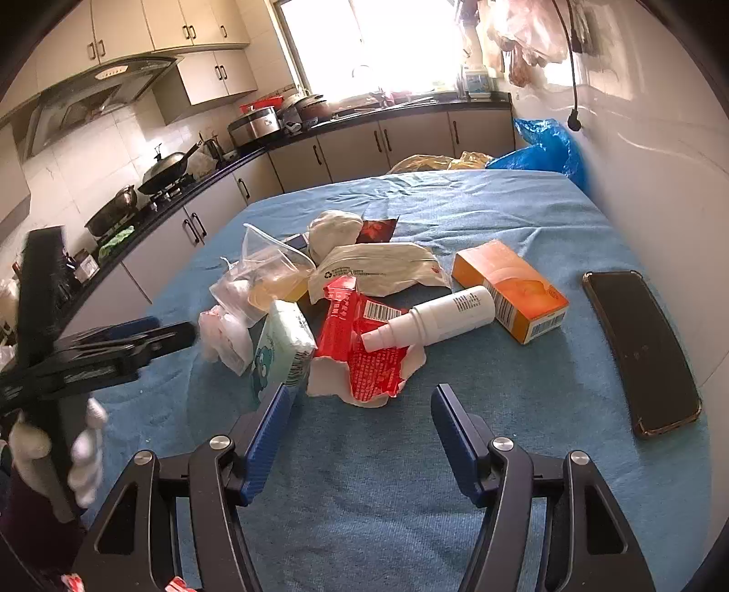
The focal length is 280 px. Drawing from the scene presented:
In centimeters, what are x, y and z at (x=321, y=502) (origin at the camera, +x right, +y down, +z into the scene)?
(-2.3, 11.3, 13.9)

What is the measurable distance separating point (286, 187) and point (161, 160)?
2.754 ft

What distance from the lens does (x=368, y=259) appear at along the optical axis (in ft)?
0.78

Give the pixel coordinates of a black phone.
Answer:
(643,351)

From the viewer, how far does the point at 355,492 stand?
14.0cm

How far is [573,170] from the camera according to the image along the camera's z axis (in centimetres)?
46.1

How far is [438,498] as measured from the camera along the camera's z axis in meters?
0.13

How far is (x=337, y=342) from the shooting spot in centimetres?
16.5

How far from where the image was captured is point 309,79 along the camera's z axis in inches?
61.13

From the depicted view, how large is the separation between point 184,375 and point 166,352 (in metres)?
0.11

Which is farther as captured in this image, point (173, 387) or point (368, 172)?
point (368, 172)

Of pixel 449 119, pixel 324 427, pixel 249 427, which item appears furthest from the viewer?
pixel 449 119

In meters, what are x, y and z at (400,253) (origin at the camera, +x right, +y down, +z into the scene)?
(0.037, -0.055, 0.249)

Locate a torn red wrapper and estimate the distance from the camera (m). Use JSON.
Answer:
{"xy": [362, 355], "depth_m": 0.191}

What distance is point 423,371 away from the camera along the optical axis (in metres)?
0.19

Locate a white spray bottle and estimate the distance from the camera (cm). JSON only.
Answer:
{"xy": [433, 319], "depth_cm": 18.8}

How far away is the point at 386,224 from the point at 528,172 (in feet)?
1.15

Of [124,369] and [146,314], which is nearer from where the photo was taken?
[124,369]

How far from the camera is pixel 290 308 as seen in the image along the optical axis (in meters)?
0.18

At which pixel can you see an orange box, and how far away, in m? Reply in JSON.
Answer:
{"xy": [510, 287], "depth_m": 0.193}

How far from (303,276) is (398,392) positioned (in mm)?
141
